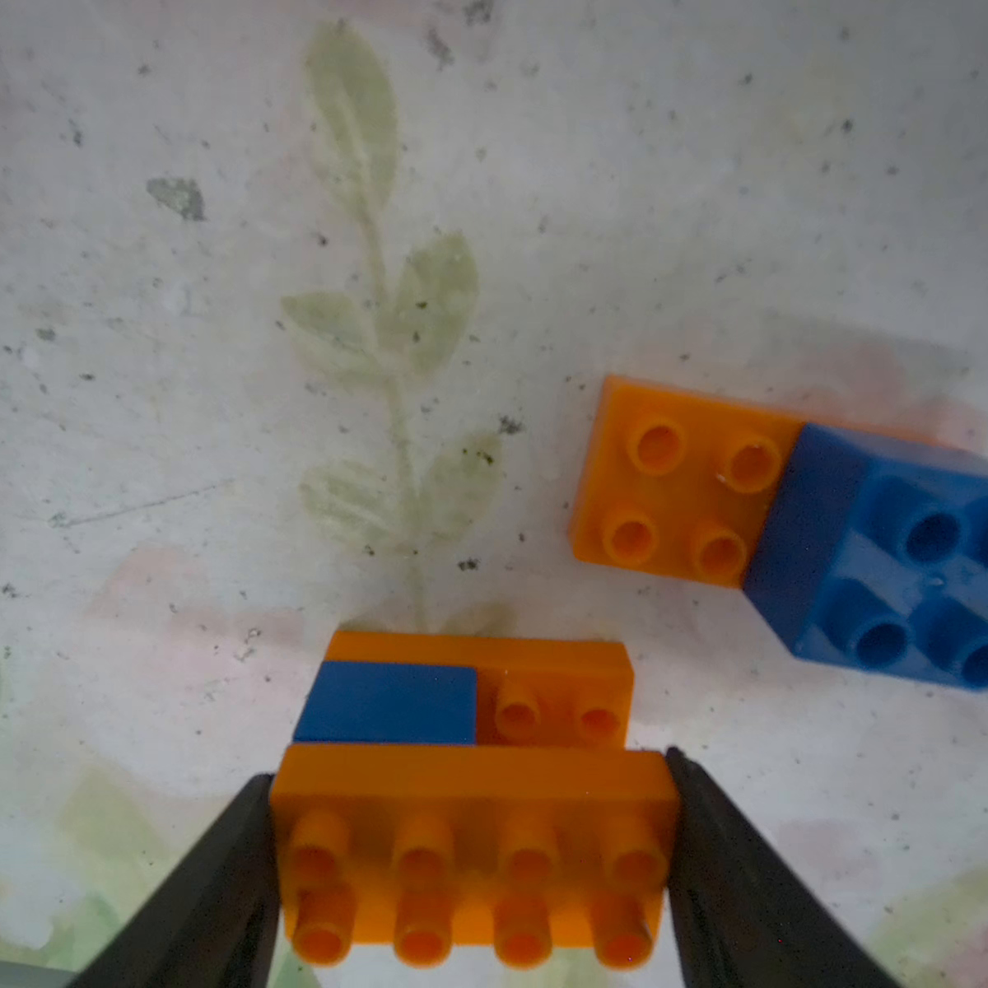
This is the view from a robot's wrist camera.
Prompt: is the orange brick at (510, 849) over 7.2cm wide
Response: No.

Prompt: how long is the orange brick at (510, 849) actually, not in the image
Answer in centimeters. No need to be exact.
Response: I make the orange brick at (510, 849) about 6cm.

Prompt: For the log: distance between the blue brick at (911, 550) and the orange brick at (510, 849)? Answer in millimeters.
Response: That's roughly 69mm.

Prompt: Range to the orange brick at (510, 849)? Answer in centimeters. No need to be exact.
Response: About 8cm.

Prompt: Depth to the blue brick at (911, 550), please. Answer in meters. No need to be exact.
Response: 0.08m.

